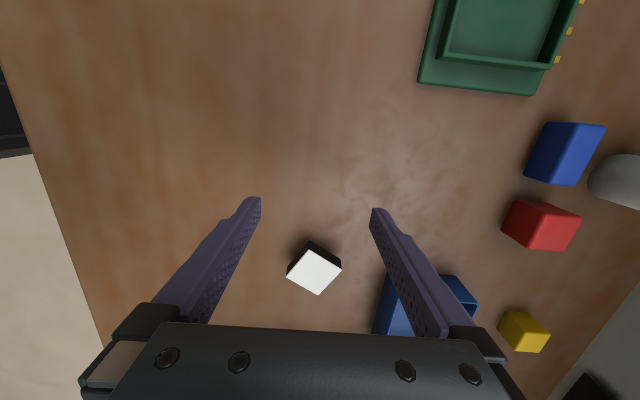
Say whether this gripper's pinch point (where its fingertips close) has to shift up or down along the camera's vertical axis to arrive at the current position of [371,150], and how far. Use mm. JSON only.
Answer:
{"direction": "up", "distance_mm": 64}

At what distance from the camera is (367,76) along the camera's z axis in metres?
0.223

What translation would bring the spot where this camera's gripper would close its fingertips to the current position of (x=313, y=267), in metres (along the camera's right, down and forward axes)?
(-0.005, 0.071, 0.100)

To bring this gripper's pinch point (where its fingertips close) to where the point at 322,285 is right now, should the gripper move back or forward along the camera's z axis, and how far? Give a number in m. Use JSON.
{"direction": "forward", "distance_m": 0.110}

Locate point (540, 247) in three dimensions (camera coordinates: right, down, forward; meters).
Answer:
(0.239, 0.052, 0.246)

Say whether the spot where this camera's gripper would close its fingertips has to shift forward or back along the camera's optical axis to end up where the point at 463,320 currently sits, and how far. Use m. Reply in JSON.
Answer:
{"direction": "back", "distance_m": 0.090}

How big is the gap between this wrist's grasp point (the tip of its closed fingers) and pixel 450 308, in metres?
0.104

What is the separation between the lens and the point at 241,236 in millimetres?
120

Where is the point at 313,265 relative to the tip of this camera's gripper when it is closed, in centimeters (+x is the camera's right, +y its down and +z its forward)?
(-0.5, 6.8, 9.9)

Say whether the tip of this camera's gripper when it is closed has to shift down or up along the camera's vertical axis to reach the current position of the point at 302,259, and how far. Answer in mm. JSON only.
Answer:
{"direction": "down", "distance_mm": 60}

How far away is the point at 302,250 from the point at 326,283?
0.050 m

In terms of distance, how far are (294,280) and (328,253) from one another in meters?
0.052

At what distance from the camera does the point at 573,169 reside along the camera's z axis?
8.74 inches

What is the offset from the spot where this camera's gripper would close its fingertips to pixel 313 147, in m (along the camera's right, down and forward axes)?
(-0.005, -0.067, 0.081)

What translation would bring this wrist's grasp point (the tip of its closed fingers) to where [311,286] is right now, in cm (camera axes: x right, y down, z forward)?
(-0.8, 9.7, 11.1)

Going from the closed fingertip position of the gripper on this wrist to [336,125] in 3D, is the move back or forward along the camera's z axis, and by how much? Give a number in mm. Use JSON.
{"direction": "forward", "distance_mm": 72}

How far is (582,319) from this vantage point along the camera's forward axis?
0.346 meters

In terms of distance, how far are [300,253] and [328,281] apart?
0.158ft

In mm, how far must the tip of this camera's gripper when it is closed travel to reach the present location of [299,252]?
129

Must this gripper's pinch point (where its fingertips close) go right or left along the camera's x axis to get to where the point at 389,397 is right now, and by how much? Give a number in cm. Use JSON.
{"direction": "right", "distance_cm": 1.7}
